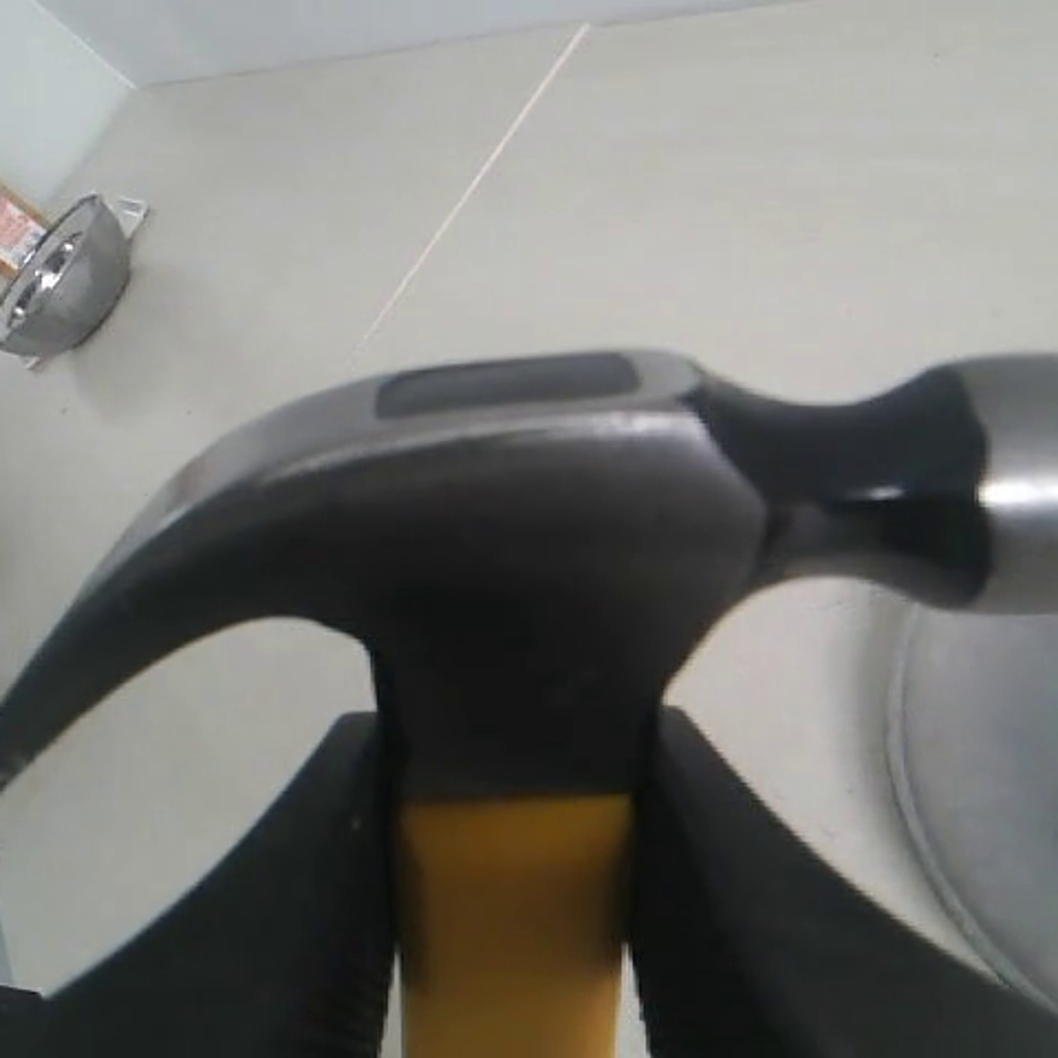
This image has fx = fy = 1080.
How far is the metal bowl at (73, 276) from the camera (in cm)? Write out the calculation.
Actual size ≈ 20.0 cm
Edges: (18, 354), (116, 220)
Size in the image = √((116 − 18)² + (354 − 220)²) = 166 px
Depth = focal length × actual size ÷ size in the image = 1080 × 20.0 ÷ 166 = 130.1 cm
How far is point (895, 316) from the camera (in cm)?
44.4
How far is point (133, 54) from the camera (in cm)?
172.9
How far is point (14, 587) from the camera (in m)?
1.022
